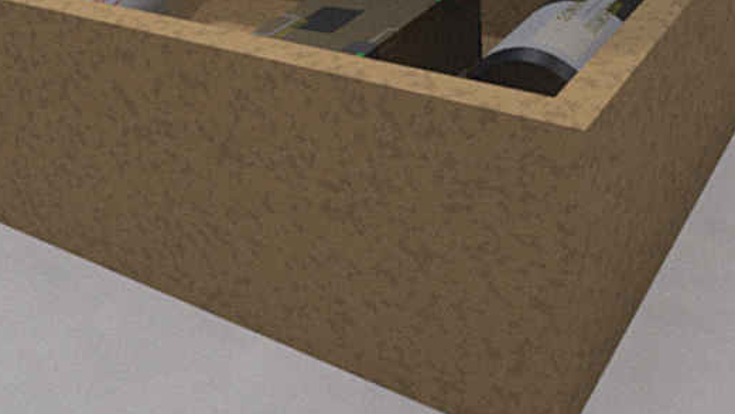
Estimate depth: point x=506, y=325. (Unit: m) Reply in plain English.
Approximately 0.275 m.
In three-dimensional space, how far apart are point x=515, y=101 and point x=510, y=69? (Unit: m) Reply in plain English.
That's roughly 0.158 m.
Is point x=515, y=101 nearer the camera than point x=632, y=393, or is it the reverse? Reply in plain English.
It's point x=515, y=101.
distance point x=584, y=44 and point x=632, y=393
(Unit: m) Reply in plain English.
Roughly 0.157 m in a straight line.
